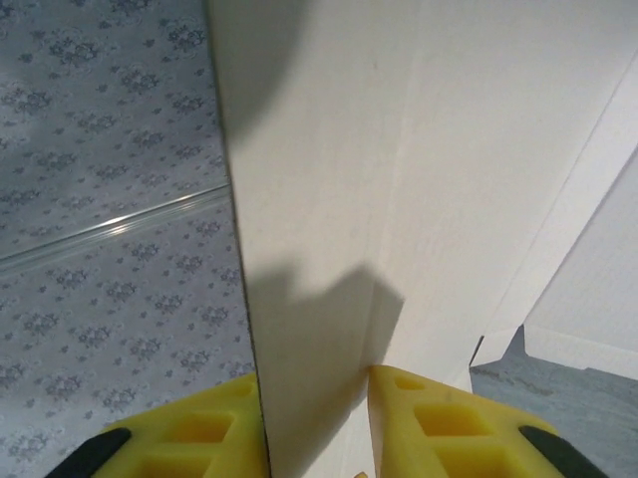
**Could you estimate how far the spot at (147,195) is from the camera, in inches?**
~29.2 in

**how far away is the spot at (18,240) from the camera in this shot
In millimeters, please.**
~660 mm

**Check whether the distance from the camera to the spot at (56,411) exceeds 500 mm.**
Yes

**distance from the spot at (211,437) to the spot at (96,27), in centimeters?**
~50.0 cm

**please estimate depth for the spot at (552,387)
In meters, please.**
~0.339 m

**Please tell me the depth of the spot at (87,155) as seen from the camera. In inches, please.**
~22.8 in

